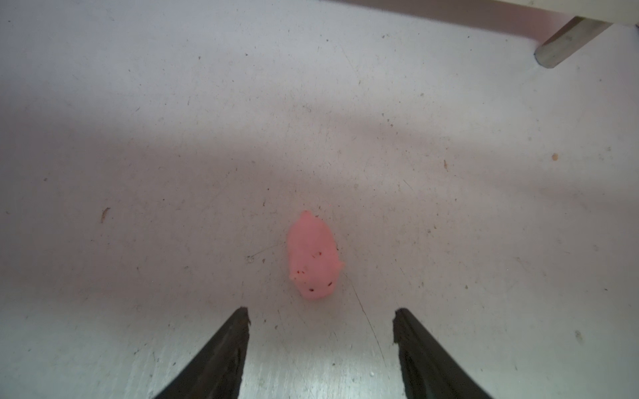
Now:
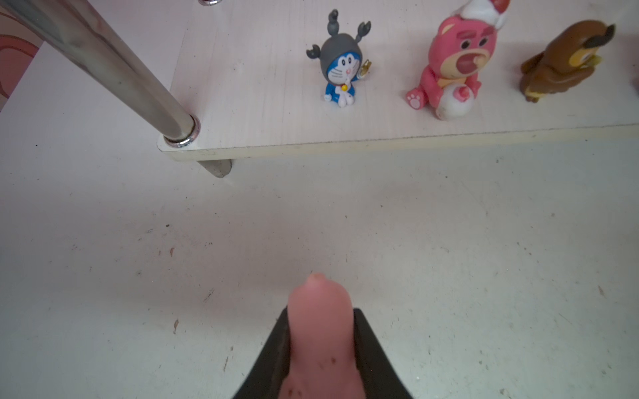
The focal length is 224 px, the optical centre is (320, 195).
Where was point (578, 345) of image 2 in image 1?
[413, 209]
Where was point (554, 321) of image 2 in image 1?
[398, 187]
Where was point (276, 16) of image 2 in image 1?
out of view
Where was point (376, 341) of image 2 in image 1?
on the gripper
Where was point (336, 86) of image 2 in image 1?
out of view
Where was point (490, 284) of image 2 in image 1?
[345, 148]
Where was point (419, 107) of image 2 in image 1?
out of view
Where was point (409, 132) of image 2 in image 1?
out of view
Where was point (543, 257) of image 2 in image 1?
[403, 131]
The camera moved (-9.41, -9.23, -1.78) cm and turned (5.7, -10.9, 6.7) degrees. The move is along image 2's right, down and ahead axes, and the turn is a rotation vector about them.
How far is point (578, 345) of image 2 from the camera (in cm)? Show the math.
In image 1: (413, 209)
Lens distortion: small, but non-square pixels can throw off triangulation
Depth by eye ~ 17.1 cm
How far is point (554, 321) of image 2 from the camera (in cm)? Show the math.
In image 1: (398, 187)
Lens distortion: small, but non-square pixels can throw off triangulation
Depth by eye ~ 17.8 cm
